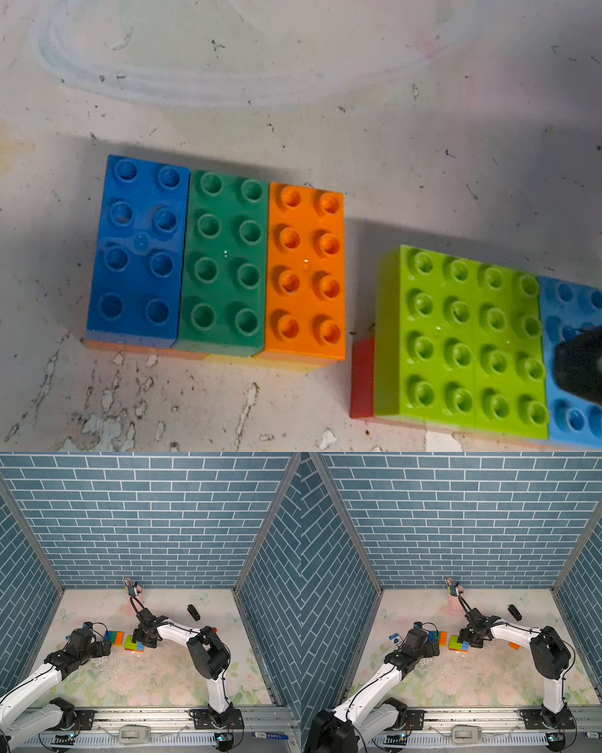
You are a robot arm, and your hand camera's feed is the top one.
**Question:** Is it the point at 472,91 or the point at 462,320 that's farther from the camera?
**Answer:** the point at 472,91

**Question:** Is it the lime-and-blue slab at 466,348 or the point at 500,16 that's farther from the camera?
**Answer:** the point at 500,16

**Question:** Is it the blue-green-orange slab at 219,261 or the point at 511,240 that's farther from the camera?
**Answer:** the point at 511,240

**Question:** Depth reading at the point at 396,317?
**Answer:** about 215 mm

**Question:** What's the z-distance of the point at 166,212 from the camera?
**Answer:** about 190 mm

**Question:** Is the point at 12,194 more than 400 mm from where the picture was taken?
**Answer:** no

